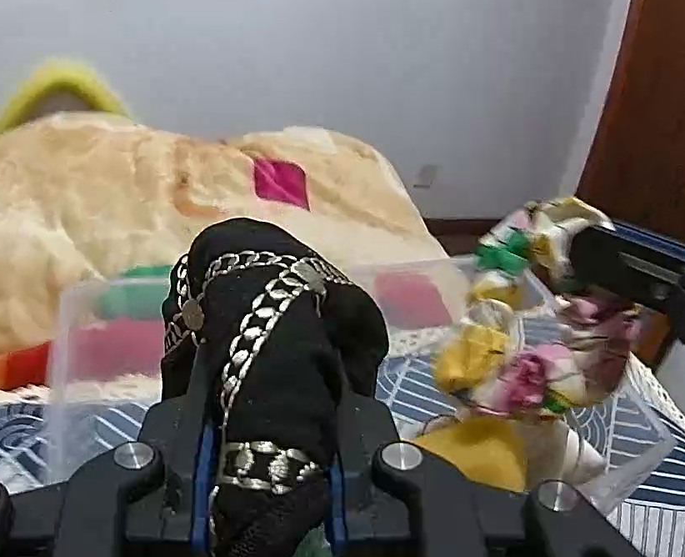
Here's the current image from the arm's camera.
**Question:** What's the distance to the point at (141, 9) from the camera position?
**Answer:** 46.5 in

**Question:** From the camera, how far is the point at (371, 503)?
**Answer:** 3.0 in

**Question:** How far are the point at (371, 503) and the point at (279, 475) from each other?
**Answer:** 0.7 in

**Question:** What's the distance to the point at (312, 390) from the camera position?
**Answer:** 3.5 in

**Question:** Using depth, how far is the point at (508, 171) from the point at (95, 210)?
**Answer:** 75.3 in

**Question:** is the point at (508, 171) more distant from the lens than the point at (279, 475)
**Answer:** yes

